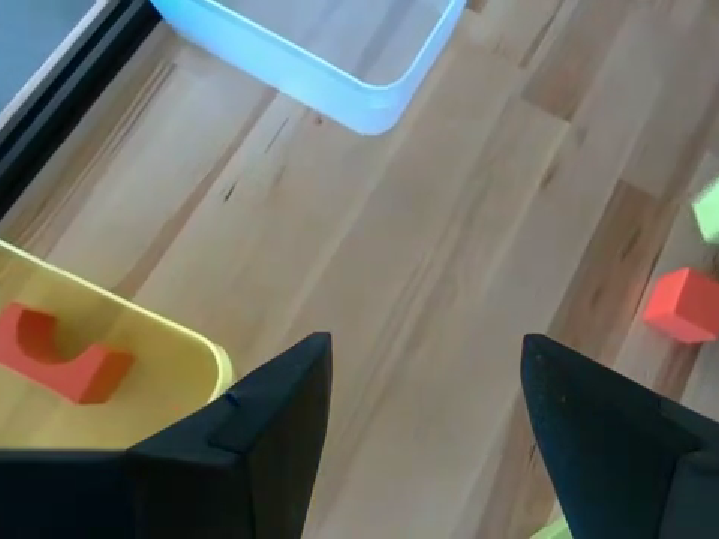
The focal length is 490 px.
To separate the red-orange block at (689, 304) from the gripper, is it good advice to move the red-orange block at (689, 304) toward the camera image's left? Answer: no
To move the red-orange block at (689, 304) off the picture by the shortest route, should it be slid left or right? Answer: right
